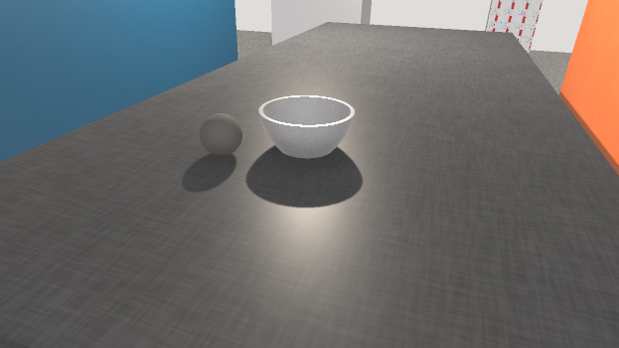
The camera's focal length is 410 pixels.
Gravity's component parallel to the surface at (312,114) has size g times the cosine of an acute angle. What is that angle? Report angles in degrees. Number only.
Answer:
25
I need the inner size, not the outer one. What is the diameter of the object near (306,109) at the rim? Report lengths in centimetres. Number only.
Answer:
8.5
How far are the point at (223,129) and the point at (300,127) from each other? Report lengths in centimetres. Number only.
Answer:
7.0
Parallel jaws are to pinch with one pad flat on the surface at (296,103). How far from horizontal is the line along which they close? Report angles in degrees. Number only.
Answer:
12
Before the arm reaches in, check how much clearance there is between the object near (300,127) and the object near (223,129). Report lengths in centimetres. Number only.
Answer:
2.0
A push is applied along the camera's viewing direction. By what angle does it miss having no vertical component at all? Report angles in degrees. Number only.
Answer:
28
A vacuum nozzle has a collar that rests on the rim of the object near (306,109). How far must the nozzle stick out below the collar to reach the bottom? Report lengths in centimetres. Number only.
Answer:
3.5
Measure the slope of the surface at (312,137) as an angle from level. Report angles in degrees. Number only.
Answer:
73
